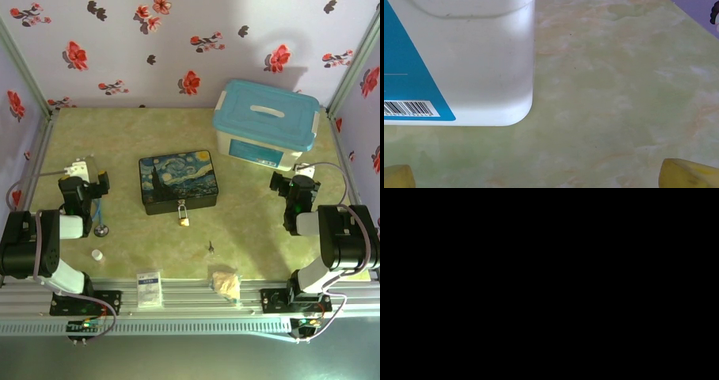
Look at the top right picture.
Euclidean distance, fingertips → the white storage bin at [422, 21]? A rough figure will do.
7 centimeters
